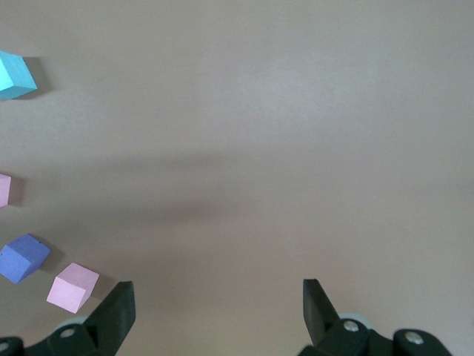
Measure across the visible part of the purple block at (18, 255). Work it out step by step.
True size ≈ 7.5 cm
Edge pixels: (5, 246), (36, 269)
Apparent size = √((36 - 5)² + (269 - 246)²) = 39 px
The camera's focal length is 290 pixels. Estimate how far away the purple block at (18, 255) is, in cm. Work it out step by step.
Depth = focal length × true size / apparent size = 290 × 7.5 / 39 = 55.8 cm
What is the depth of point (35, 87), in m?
0.538
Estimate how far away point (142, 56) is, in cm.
52.6
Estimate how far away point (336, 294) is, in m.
0.618
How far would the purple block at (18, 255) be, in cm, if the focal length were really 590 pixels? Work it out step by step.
Depth = focal length × true size / apparent size = 590 × 7.5 / 39 = 113.5 cm
